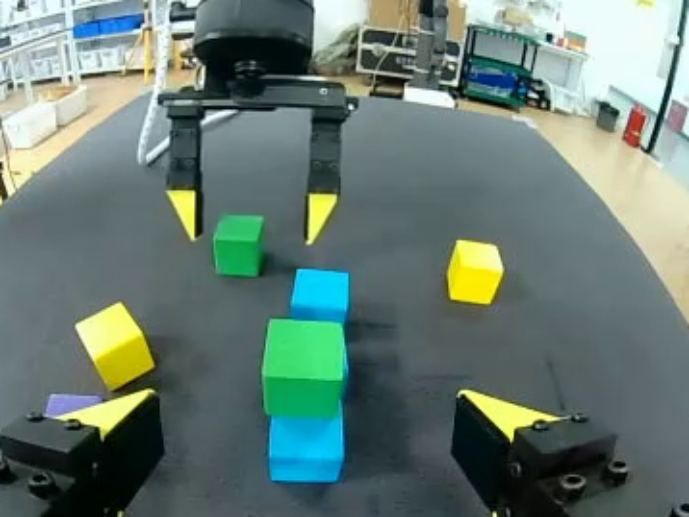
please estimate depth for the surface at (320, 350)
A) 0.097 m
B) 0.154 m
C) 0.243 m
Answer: B)
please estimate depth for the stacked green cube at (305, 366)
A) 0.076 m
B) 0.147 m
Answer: B)
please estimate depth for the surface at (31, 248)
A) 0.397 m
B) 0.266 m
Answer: B)
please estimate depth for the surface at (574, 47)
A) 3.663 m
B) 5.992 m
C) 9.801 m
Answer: A)
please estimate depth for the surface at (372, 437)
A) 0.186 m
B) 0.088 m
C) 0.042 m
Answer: A)
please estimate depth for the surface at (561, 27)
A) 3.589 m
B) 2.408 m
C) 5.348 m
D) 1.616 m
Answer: A)
